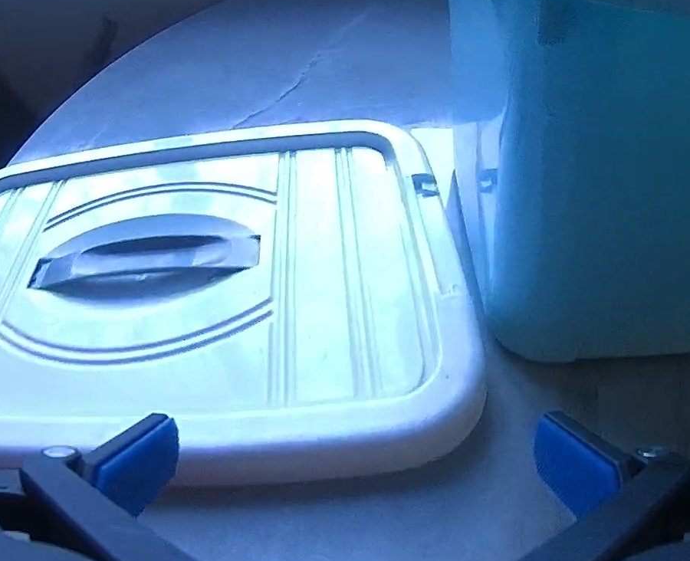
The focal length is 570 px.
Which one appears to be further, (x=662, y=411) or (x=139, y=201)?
(x=139, y=201)

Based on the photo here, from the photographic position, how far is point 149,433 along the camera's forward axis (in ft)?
0.369

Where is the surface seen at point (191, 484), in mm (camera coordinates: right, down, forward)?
(-59, 78, 205)

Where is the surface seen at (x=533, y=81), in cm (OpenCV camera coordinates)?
(5.2, -5.5, 14.6)

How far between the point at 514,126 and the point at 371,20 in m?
0.449

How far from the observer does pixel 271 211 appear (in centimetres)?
30.3

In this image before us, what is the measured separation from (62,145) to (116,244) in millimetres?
175

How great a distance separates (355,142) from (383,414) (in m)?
0.193

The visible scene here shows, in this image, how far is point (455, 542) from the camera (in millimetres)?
186

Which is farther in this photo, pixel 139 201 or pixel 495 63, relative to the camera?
pixel 139 201

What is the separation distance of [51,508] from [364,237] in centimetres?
22.5

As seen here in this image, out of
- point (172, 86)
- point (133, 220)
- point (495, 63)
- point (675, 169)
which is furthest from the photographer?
point (172, 86)

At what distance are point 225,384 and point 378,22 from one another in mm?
450

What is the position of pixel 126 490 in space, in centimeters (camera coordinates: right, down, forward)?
(-4.3, 4.0, 10.0)

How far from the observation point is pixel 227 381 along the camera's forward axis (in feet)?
0.740

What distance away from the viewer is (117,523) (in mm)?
68

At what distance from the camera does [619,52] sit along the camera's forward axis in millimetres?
123

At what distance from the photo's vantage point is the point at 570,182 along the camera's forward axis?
0.534ft

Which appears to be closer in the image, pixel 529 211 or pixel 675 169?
pixel 675 169

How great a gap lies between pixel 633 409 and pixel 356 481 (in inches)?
4.77

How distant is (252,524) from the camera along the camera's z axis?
195 mm

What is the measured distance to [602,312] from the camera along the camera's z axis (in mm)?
207

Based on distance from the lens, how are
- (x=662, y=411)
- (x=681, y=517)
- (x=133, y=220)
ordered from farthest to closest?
(x=133, y=220) → (x=662, y=411) → (x=681, y=517)
